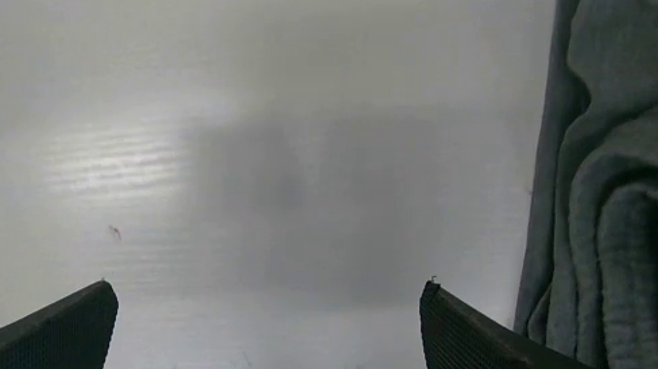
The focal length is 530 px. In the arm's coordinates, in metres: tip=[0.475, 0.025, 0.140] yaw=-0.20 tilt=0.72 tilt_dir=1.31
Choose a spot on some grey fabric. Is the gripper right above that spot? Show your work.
Grey fabric: at (629, 132)
Going straight down, the gripper lands at: (264, 225)
Gap right in the image: about 0.161 m
Gap up in the image: about 0.047 m
Image right, in the arm's axes = (cos(yaw), sin(yaw)) = (cos(-0.20), sin(-0.20)) = (0.980, -0.199)
Image up, in the arm's axes = (-sin(yaw), cos(yaw)) = (0.199, 0.980)
Move = gap right * image right + gap up * image up = 0.161 * (0.980, -0.199) + 0.047 * (0.199, 0.980) = (0.167, 0.014) m
New position = tip + move = (0.475, 0.025) + (0.167, 0.014) = (0.642, 0.039) m
Distance to move = sqrt(0.167^2 + 0.014^2) = 0.168 m
Lined up (within 0.02 m)? 0.168 >= 0.02, so no
